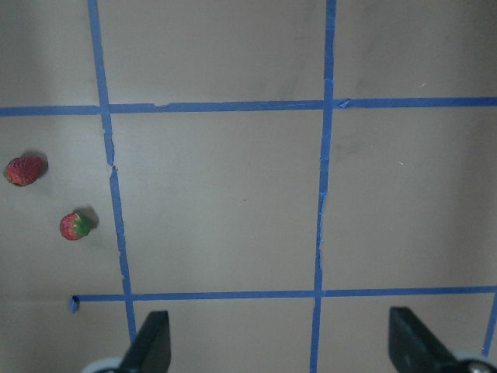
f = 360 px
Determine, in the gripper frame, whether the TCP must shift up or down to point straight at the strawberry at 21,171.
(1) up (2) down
1
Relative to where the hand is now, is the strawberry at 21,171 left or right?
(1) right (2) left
2
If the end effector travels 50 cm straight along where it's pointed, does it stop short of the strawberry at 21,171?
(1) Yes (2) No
2
